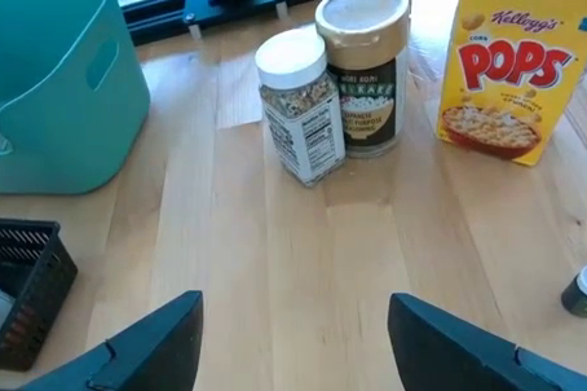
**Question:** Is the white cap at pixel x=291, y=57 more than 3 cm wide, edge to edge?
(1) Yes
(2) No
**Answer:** 1

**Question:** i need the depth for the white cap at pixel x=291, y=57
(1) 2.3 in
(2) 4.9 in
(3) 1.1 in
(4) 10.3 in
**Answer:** 4

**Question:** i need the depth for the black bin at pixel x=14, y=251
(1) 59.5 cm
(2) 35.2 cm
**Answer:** 2

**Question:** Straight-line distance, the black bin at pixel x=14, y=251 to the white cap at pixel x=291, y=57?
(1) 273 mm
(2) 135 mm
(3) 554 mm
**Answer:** 1

